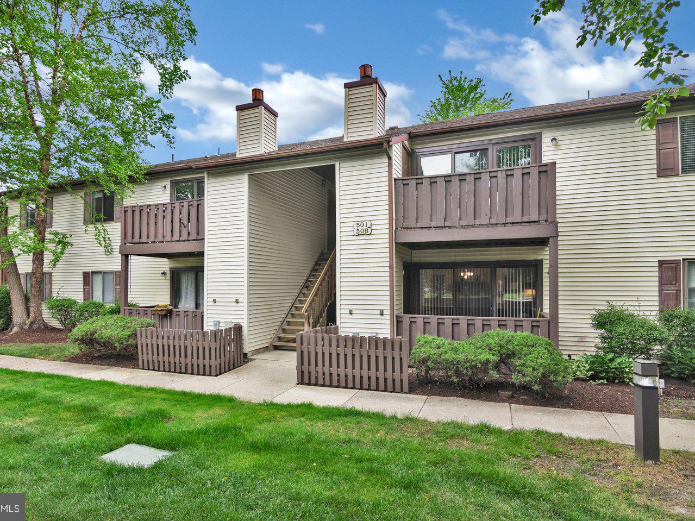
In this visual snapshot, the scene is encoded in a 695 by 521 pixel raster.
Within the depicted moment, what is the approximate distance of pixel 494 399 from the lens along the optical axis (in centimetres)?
624

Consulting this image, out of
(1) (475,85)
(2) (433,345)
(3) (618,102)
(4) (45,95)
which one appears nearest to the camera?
(2) (433,345)

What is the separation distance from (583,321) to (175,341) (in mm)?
9310

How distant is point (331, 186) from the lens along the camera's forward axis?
48.6 ft

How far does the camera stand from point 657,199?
28.2ft

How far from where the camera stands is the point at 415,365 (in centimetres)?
696

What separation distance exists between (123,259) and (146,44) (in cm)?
967

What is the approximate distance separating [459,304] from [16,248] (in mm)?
15388

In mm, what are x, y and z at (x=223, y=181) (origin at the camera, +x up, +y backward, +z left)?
(2156, -10157, 3401)

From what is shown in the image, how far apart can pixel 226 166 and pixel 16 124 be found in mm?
7788

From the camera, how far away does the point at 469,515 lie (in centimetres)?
302

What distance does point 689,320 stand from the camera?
7375 mm

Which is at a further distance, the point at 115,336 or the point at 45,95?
the point at 45,95

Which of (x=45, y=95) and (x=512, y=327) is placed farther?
(x=45, y=95)

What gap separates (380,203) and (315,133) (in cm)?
6358

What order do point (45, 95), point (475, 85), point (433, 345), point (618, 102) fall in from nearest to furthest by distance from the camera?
point (433, 345) → point (618, 102) → point (45, 95) → point (475, 85)

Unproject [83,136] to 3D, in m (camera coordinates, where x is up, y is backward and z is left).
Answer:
(4.46, -13.14, 9.50)

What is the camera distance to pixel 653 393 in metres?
4.05

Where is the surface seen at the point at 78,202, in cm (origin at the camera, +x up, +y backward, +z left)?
(235, -1478, 1090)

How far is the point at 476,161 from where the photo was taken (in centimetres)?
988

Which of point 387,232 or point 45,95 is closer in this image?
point 387,232

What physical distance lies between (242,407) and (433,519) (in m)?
3.58

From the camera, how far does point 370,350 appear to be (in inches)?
271
